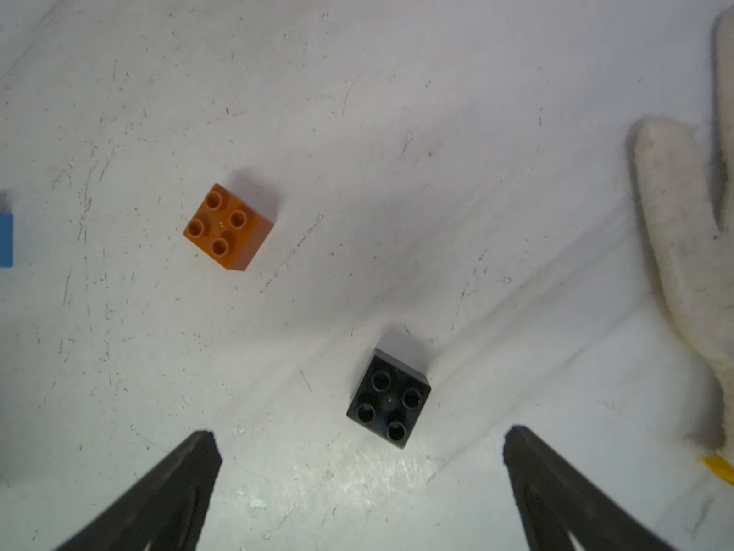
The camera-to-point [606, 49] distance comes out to 17 centimetres.
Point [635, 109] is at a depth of 17 centimetres.
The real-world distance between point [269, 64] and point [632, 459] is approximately 28 centimetres.
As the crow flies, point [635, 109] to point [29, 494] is 40 centimetres.
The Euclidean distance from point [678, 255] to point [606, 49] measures 11 centimetres.
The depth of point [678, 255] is 16 centimetres.
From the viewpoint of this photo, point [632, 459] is 17 centimetres away.
